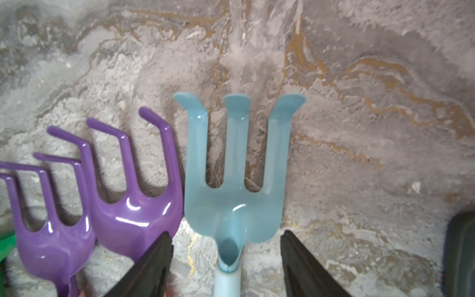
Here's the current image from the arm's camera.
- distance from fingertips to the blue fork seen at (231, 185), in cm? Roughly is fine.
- 3 centimeters
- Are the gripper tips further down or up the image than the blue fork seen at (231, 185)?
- down
